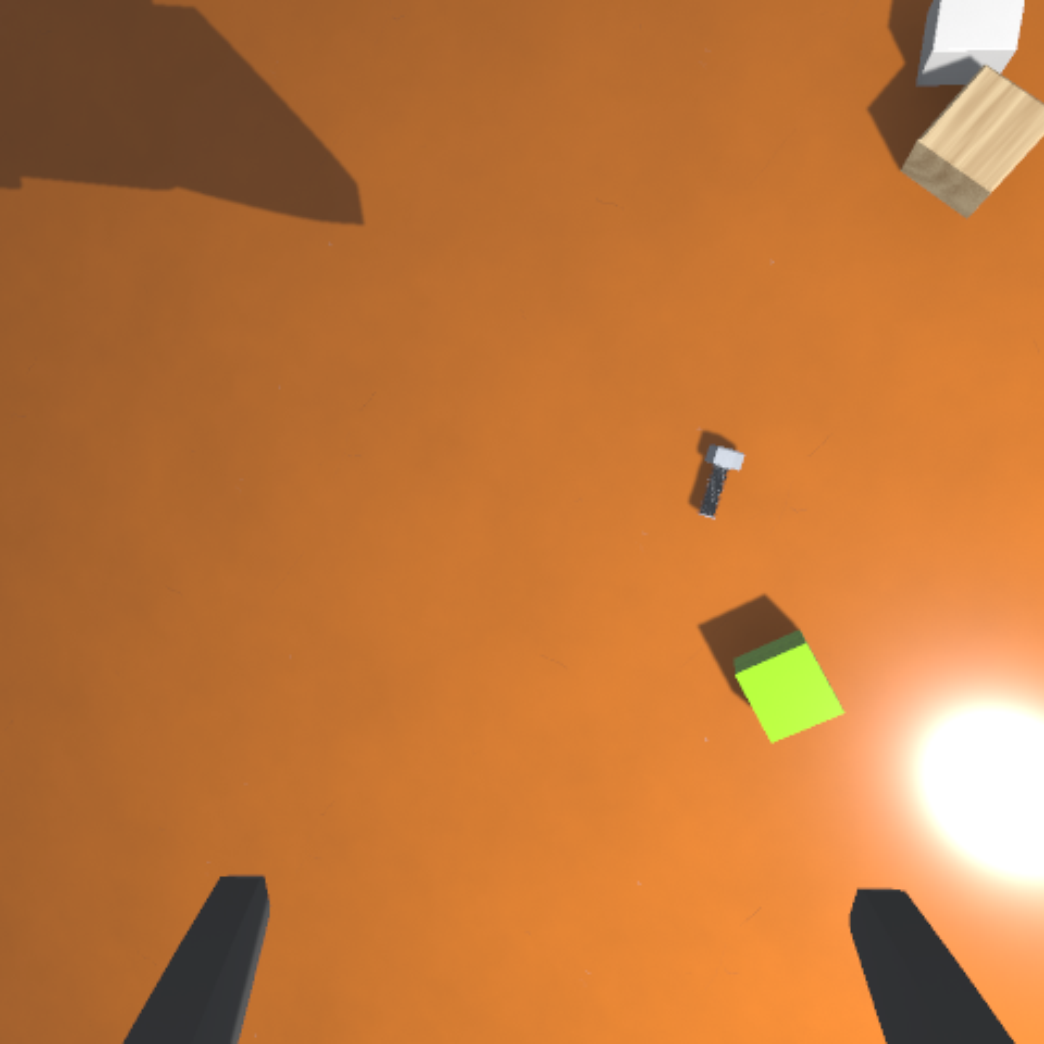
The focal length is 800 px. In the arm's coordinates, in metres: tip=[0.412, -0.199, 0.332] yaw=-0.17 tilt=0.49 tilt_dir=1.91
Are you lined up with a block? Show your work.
Block: pixel (977, 140)
Spot straight below the gripper: (672, 617)
Gap right in the image ≈ 0.126 m
Gap up in the image ≈ 0.218 m
Image right, in the arm's axes = (cos(yaw), sin(yaw)) = (cos(-0.17), sin(-0.17)) = (0.986, -0.169)
Image up, in the arm's axes = (-sin(yaw), cos(yaw)) = (0.169, 0.986)
Move = gap right * image right + gap up * image up = 0.126 * (0.986, -0.169) + 0.218 * (0.169, 0.986) = (0.161, 0.194) m
New position = tip + move = (0.412, -0.199) + (0.161, 0.194) = (0.573, -0.005) m
Length of the move = sqrt(0.161^2 + 0.194^2) = 0.252 m
Lined up (within 0.02 m)? 0.252 >= 0.02, so no
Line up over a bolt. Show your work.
Bolt: pixel (718, 475)
Spot straight below the gripper: (672, 617)
Gap right in the image ≈ 0.022 m
Gap up in the image ≈ 0.076 m
Image right, in the arm's axes = (cos(yaw), sin(yaw)) = (cos(-0.17), sin(-0.17)) = (0.986, -0.169)
Image up, in the arm's axes = (-sin(yaw), cos(yaw)) = (0.169, 0.986)
Move = gap right * image right + gap up * image up = 0.022 * (0.986, -0.169) + 0.076 * (0.169, 0.986) = (0.035, 0.071) m
New position = tip + move = (0.412, -0.199) + (0.035, 0.071) = (0.447, -0.128) m
Length of the move = sqrt(0.035^2 + 0.071^2) = 0.079 m
Lined up before moving (within 0.02 m)? 0.079 >= 0.02, so no
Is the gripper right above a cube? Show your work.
Cube: pixel (786, 686)
Spot straight below the gripper: (672, 617)
Gap right in the image ≈ 0.055 m
Gap up in the image ≈ -0.023 m
Image right, in the arm's axes = (cos(yaw), sin(yaw)) = (cos(-0.17), sin(-0.17)) = (0.986, -0.169)
Image up, in the arm's axes = (-sin(yaw), cos(yaw)) = (0.169, 0.986)
Move = gap right * image right + gap up * image up = 0.055 * (0.986, -0.169) + (-0.023) * (0.169, 0.986) = (0.050, -0.032) m
New position = tip + move = (0.412, -0.199) + (0.050, -0.032) = (0.462, -0.231) m
Length of the move = sqrt(0.050^2 + (-0.032)^2) = 0.059 m
Lined up (within 0.02 m)? 0.059 >= 0.02, so no
